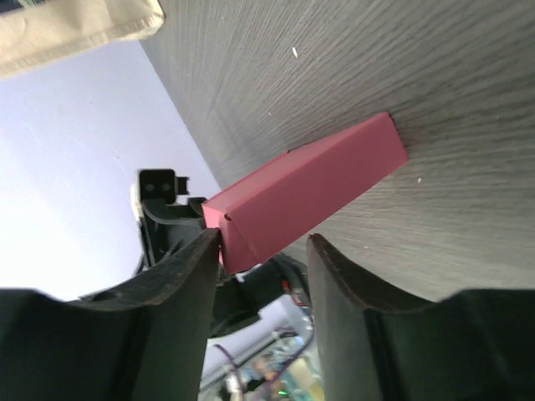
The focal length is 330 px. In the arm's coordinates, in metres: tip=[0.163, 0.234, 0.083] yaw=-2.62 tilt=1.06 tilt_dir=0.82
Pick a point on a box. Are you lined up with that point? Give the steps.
Box: pixel (285, 198)
Going straight down, the gripper lands at: (382, 173)
Offset right in the image ≈ -0.004 m
Offset up in the image ≈ 0.023 m (measured in the arm's xy plane; from this camera angle, the point appears below the landing spot)
Image right, in the arm's axes = (cos(yaw), sin(yaw)) = (cos(-2.62), sin(-2.62)) = (-0.867, -0.498)
Image up, in the arm's axes = (-sin(yaw), cos(yaw)) = (0.498, -0.867)
Move = offset right * image right + offset up * image up = -0.004 * (-0.867, -0.498) + 0.023 * (0.498, -0.867) = (0.015, -0.018) m
Target = tip + move = (0.163, 0.234) + (0.015, -0.018) = (0.178, 0.216) m
Length of the move = sqrt(0.015^2 + (-0.018)^2) = 0.023 m
Lined up (within 0.02 m)? 0.023 >= 0.02, so no
